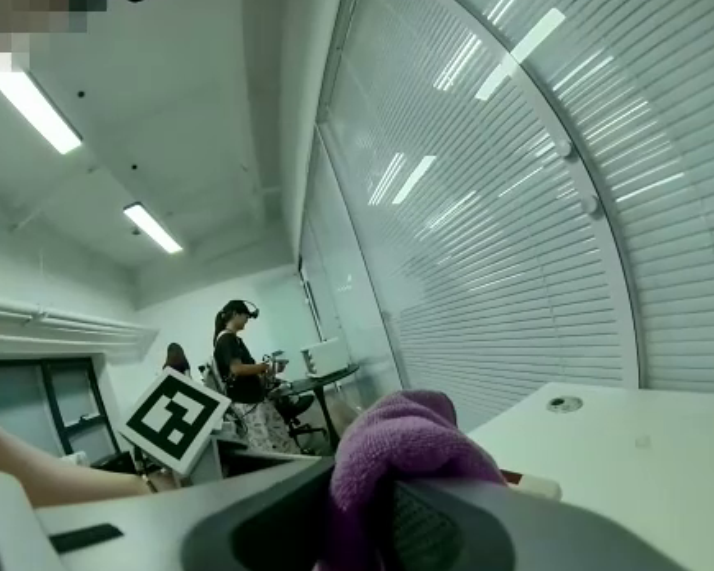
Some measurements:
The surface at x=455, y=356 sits 0.83 m from the camera.
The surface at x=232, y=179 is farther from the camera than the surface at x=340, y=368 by 1.35 m.
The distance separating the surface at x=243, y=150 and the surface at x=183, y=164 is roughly 0.76 m.
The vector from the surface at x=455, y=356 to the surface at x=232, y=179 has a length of 3.66 m.
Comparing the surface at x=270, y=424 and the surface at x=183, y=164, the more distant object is the surface at x=183, y=164.
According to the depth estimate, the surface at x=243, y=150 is 2.80 m from the camera.
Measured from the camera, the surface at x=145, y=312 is 3.62 m away.
